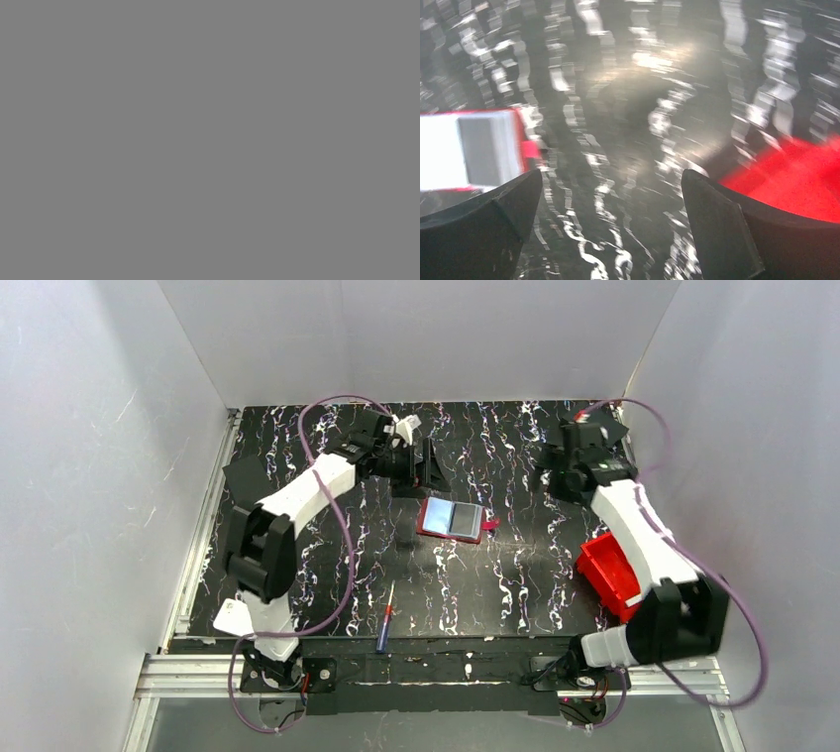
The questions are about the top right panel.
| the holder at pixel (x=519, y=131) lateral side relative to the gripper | left |
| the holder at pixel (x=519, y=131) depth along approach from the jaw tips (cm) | 13.1 |
